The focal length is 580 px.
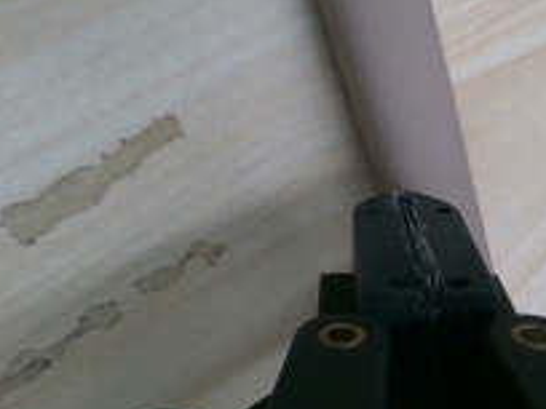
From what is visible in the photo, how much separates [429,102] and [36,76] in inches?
3.07

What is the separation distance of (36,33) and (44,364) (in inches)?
2.58

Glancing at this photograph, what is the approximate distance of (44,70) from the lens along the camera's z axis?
123 millimetres

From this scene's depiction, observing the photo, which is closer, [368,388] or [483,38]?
[368,388]

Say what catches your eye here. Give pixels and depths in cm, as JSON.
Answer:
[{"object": "beige handle", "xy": [386, 33], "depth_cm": 10.7}]

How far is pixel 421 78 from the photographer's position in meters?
0.101

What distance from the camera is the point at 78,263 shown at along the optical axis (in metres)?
0.118

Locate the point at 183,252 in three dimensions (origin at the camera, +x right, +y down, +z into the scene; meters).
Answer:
(-0.017, 0.010, 0.119)

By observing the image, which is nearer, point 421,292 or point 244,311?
point 421,292

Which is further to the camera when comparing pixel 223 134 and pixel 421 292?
pixel 223 134

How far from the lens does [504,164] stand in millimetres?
128

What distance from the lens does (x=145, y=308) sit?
0.117m

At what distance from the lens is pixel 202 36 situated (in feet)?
0.415

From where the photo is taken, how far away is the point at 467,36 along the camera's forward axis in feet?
0.432

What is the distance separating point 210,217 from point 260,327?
0.080 feet

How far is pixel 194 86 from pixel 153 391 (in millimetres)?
62

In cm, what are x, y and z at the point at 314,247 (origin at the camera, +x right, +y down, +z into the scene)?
(0.9, 0.9, 12.2)

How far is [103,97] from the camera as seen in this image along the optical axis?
0.123m
